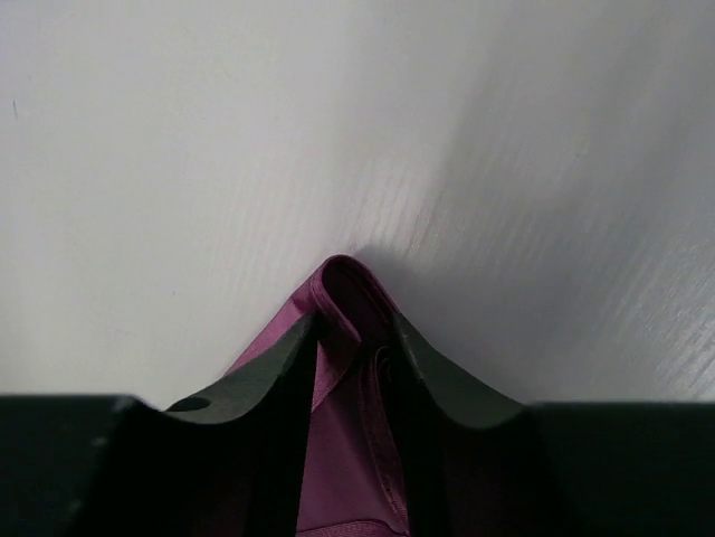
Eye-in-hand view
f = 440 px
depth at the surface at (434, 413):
6.7 centimeters
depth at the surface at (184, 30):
17.3 centimeters
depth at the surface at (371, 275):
14.7 centimeters
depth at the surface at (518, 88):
11.6 centimeters
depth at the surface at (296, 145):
15.7 centimeters
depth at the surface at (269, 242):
17.3 centimeters
